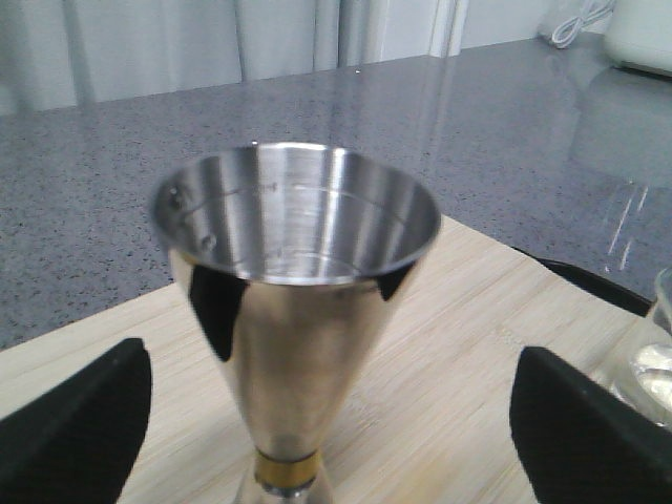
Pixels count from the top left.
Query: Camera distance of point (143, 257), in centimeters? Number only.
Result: 29.8
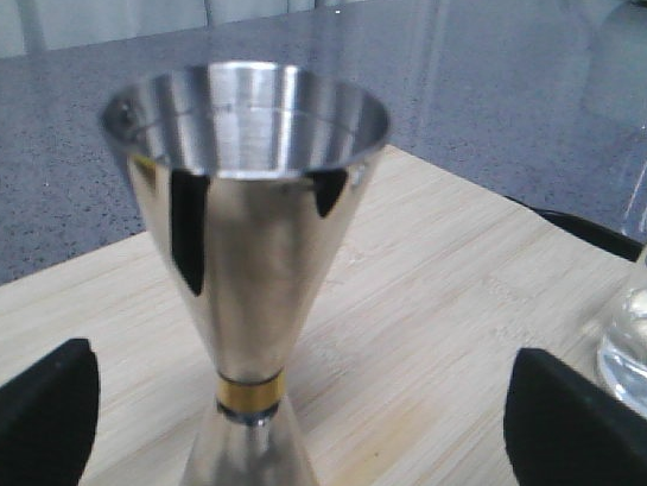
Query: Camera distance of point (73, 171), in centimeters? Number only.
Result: 34.1
